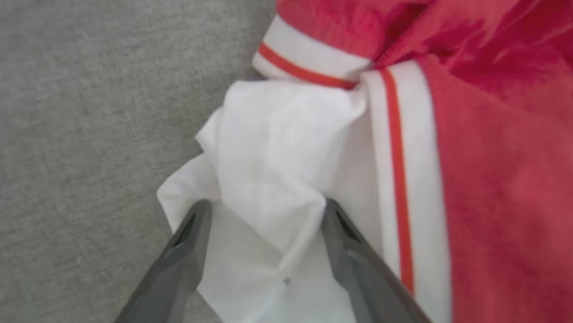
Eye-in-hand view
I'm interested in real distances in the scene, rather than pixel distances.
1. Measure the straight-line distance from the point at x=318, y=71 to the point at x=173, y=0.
Somewhere around 5.3 centimeters.
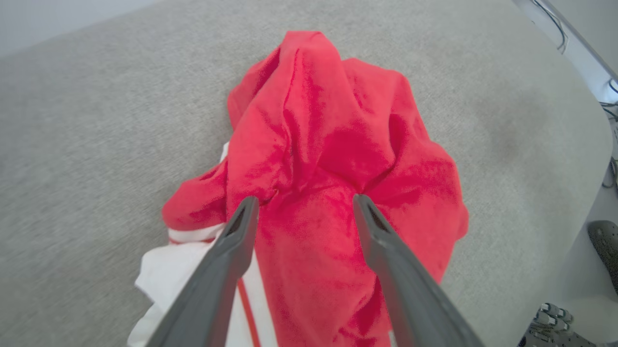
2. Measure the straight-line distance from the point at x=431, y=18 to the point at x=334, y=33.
Somewhere around 15.8 centimeters.
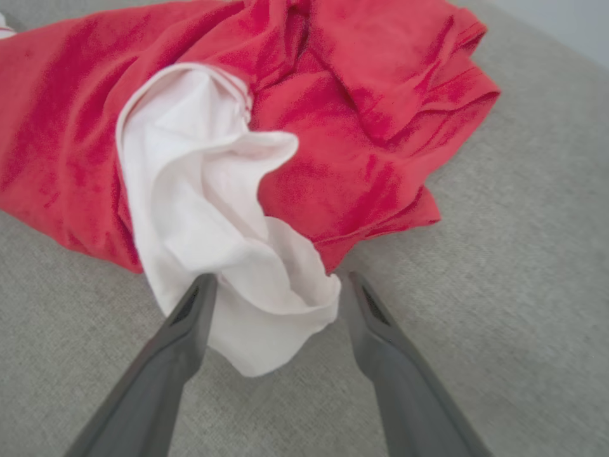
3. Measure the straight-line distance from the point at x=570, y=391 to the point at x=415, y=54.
Somewhere around 16.9 centimeters.
